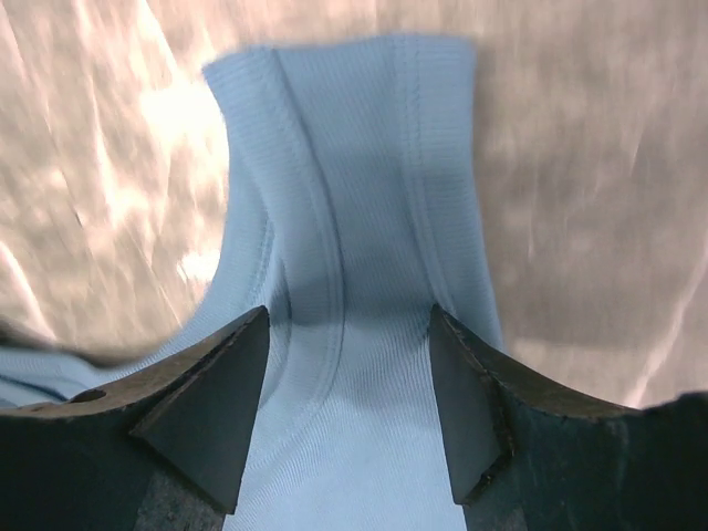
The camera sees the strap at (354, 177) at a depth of 13cm.
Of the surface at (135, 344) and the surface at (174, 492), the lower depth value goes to the surface at (174, 492).
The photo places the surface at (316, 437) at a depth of 17cm.
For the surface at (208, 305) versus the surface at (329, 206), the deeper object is the surface at (208, 305).
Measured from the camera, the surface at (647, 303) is 14cm away.
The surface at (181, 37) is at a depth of 13cm.
